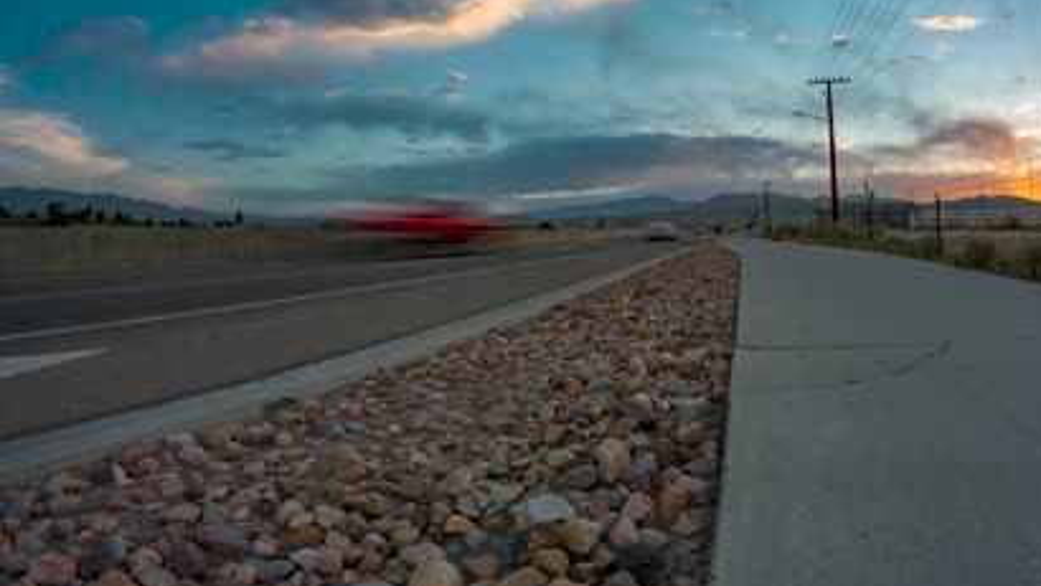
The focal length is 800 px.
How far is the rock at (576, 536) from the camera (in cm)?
291.6
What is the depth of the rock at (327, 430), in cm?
445.3
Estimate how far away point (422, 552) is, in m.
2.883
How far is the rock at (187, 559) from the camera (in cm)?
278.9
